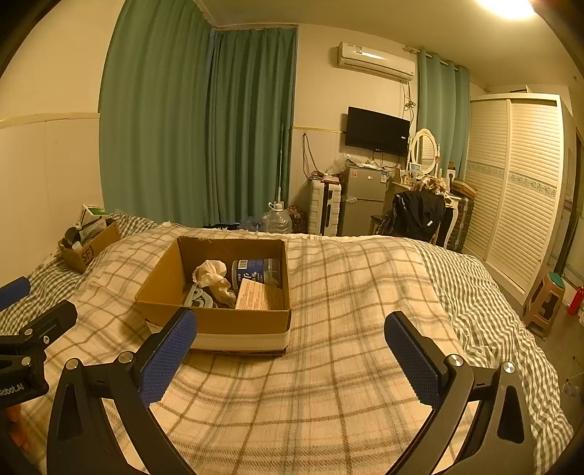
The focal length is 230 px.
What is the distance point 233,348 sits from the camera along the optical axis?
11.55 inches

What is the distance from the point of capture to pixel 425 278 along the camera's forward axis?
0.389m

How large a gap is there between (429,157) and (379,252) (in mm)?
2381

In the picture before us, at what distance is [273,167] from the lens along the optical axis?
2.338 m

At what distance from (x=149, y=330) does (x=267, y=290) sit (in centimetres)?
22.0

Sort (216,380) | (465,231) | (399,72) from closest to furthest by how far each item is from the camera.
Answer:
(216,380), (399,72), (465,231)

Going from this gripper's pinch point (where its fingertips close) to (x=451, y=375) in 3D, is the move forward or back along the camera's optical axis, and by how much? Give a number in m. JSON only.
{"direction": "back", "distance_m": 0.075}

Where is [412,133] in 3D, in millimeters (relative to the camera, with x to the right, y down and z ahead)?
(1382, -1266, 2080)

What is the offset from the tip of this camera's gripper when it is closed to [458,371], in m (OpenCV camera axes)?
(0.057, 0.008, -0.077)

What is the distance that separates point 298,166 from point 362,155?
70.4 centimetres

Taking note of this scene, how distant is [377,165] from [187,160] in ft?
6.277

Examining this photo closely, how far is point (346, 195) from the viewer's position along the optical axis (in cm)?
201.1

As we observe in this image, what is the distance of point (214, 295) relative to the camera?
396 millimetres

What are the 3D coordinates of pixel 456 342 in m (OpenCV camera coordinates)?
(0.238, 0.142, 0.239)

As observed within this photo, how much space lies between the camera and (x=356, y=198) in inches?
79.43

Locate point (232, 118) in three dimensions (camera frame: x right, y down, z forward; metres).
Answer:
(-0.642, -1.367, 2.102)

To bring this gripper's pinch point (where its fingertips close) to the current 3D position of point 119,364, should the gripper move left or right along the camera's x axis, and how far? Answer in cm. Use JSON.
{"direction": "left", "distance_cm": 6.3}

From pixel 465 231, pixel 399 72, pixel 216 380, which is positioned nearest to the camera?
pixel 216 380

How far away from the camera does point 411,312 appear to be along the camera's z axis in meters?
0.311

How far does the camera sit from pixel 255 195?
2411mm

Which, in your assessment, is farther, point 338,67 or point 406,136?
point 406,136

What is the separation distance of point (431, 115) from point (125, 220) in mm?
2947

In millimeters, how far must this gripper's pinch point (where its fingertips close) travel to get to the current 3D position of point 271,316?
152

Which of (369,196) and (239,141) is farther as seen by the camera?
(239,141)

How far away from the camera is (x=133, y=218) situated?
28.26 inches

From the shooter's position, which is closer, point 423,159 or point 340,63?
point 340,63

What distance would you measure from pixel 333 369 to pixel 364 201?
1977mm
